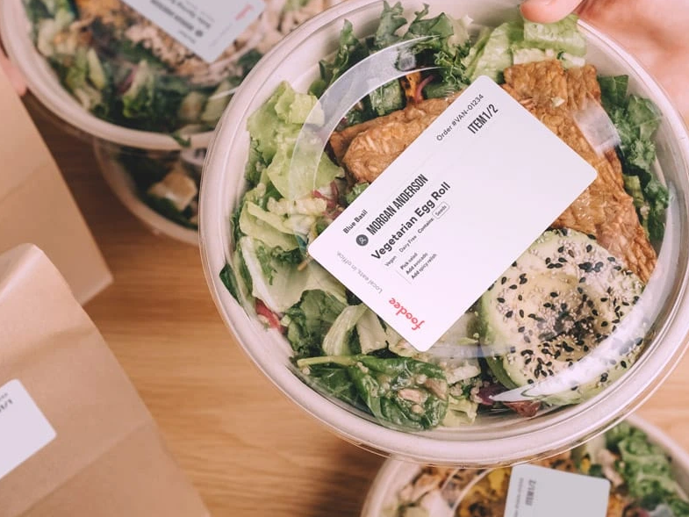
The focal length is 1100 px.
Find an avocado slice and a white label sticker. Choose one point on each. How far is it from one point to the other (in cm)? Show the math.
Avocado slice: at (558, 312), depth ≈ 40.5 cm
White label sticker: at (453, 211), depth ≈ 39.7 cm
Offset in the image plane ≈ 5.4 cm
Depth offset = 40.5 − 39.7 = 0.8 cm
Straight-line distance = √(offset in the image plane² + depth offset²) = √(5.4² + 0.8²) = 5.5 cm
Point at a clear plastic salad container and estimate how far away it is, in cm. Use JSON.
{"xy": [537, 304], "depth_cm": 40.3}
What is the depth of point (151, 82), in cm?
55.3
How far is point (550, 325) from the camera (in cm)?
40.4
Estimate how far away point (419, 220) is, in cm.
39.6
